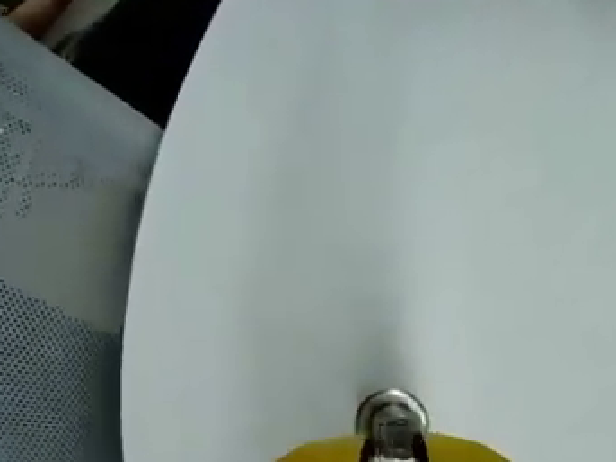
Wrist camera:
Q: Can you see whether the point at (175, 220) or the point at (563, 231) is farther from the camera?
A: the point at (175, 220)
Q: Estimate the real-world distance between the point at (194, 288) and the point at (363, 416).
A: 12.5 cm
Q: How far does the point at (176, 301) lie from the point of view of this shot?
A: 22.5 cm
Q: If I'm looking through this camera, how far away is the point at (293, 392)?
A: 19.4 cm
